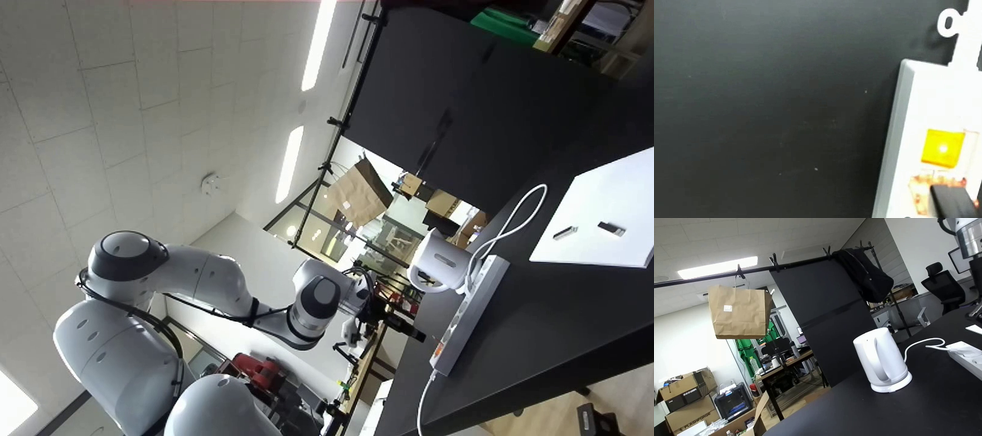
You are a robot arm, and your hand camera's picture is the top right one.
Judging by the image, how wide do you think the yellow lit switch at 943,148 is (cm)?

2.1

